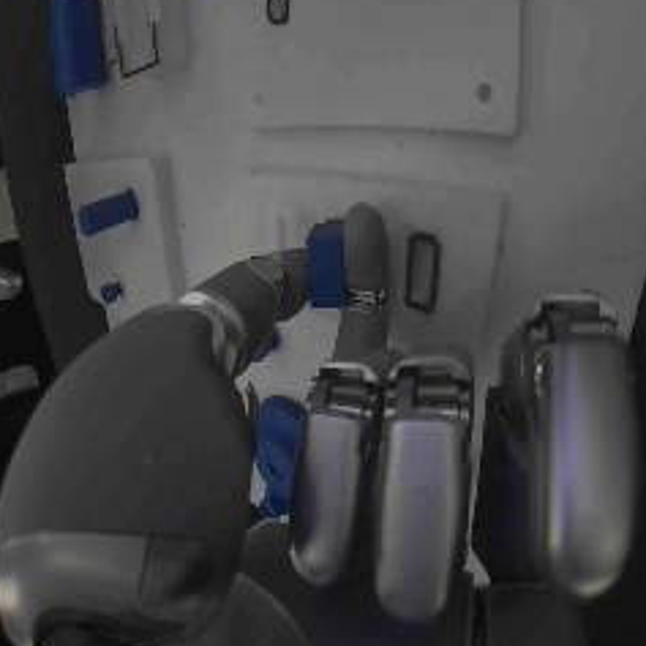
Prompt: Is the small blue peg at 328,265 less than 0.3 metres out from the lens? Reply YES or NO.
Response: YES

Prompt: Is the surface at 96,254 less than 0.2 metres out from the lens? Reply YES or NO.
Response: NO

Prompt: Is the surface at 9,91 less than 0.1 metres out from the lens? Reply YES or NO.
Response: NO

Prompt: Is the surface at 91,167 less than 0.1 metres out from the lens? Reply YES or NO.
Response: NO

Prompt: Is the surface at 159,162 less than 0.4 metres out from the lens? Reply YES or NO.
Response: YES

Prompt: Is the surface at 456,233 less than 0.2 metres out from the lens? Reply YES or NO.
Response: YES

